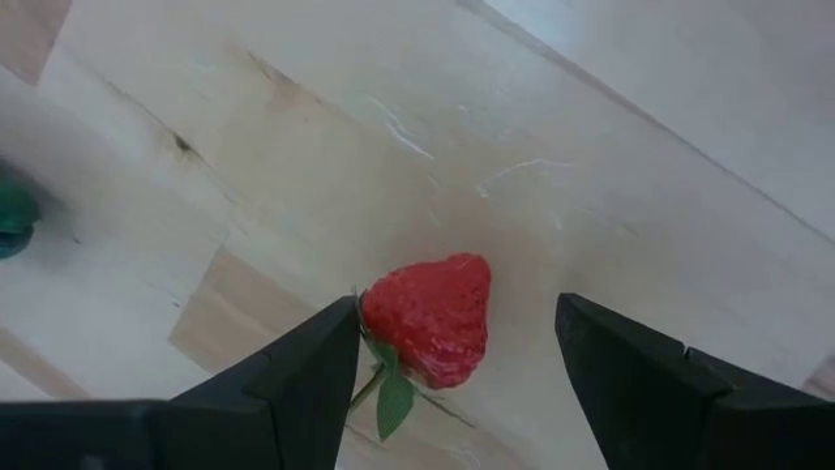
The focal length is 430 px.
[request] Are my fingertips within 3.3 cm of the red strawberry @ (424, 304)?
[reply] Yes.
